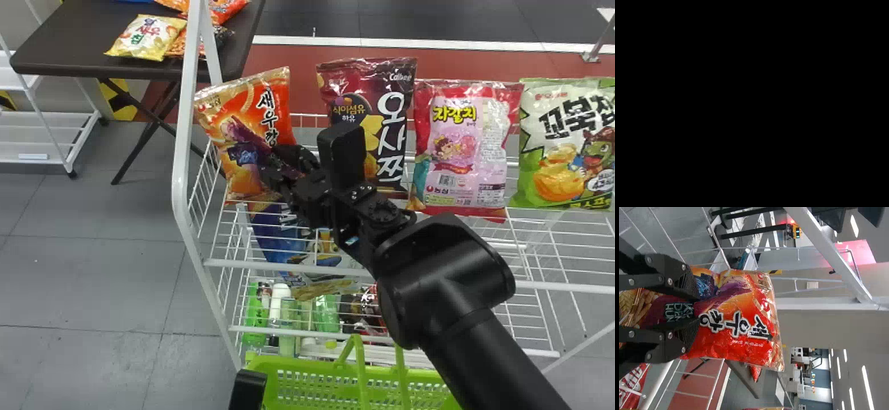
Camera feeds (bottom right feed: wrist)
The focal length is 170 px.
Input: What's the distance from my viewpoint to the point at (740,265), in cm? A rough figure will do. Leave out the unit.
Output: 283
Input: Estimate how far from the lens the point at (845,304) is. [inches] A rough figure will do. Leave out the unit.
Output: 10
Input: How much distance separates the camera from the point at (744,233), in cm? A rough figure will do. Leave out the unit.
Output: 218
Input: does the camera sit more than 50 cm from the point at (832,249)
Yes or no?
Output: no
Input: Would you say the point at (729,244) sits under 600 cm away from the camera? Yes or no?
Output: yes
